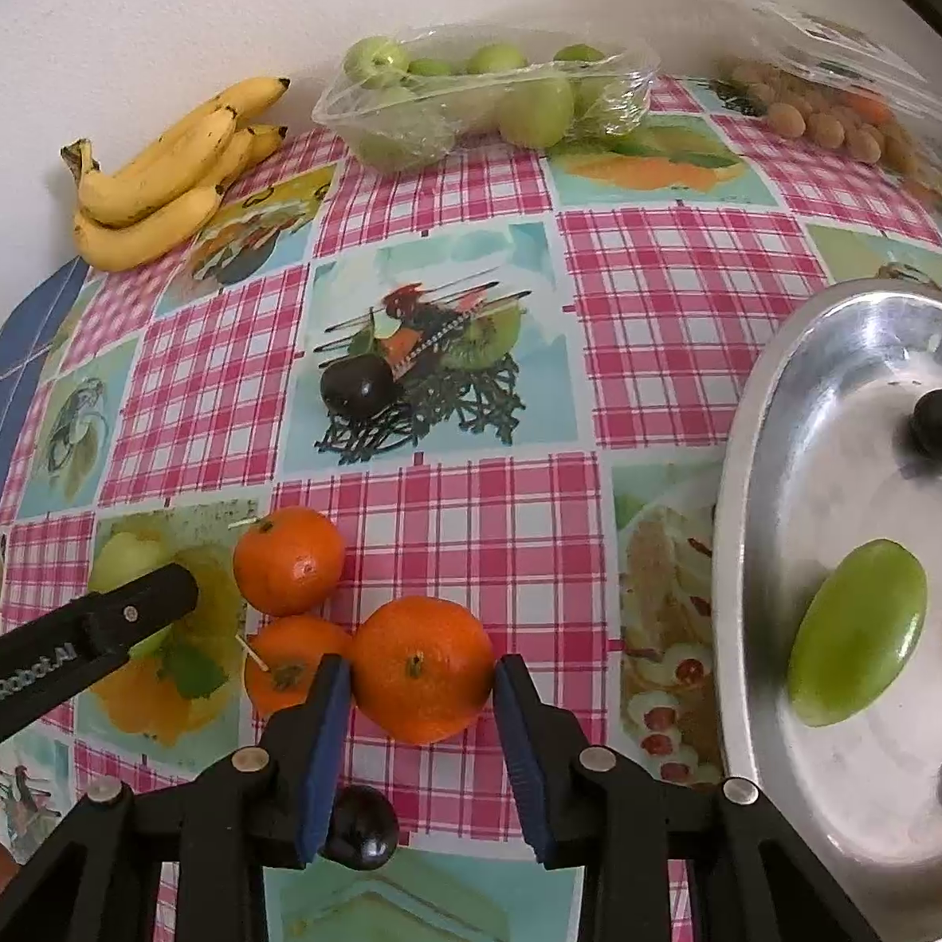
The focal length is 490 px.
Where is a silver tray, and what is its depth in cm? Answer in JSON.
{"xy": [819, 479], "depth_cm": 11.8}
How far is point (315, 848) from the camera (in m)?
0.068
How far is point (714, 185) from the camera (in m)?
0.154
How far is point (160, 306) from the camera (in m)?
0.256
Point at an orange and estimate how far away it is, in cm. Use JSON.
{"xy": [421, 655], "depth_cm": 11.2}
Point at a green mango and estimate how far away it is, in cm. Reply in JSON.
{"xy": [833, 644], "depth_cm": 8.8}
